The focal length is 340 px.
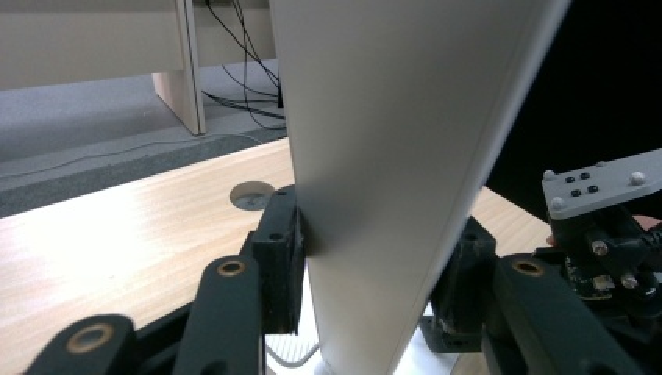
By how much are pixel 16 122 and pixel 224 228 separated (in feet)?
6.074

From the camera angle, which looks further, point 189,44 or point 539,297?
point 189,44

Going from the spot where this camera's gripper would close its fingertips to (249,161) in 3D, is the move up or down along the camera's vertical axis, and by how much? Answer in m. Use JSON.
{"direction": "up", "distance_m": 0.039}

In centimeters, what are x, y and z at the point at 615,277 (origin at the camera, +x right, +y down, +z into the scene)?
(13.6, 4.3, 16.0)

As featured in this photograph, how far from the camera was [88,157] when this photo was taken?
1419mm

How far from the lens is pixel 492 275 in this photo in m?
0.074

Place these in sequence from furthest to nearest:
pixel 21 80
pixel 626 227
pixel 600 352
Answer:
1. pixel 21 80
2. pixel 626 227
3. pixel 600 352

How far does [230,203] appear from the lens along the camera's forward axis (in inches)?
13.68

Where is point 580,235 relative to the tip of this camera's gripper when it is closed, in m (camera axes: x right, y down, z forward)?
(0.116, 0.016, 0.055)

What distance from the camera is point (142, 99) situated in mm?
1883

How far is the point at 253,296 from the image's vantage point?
61mm

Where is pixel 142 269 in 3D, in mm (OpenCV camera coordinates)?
(-152, 66, 272)

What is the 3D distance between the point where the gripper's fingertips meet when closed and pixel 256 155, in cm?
33.1

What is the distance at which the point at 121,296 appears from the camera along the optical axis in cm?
25.2

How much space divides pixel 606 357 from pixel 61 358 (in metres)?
0.080

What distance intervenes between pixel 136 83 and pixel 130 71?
0.814m

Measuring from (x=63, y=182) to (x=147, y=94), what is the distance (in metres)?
0.833

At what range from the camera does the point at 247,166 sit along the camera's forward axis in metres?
0.403

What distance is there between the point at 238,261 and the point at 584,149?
107.9cm

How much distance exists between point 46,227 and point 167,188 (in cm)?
10.5

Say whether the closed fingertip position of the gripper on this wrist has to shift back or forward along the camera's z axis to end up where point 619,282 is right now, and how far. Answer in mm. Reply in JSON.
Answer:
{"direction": "forward", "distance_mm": 48}

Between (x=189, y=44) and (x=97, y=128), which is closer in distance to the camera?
(x=189, y=44)

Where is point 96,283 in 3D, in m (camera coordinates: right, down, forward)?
(-0.180, 0.073, 0.257)

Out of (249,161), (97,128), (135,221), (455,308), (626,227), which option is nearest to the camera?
(455,308)

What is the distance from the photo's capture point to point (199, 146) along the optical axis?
1583 mm

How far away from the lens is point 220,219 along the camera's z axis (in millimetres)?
328

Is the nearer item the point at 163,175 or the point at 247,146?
the point at 163,175
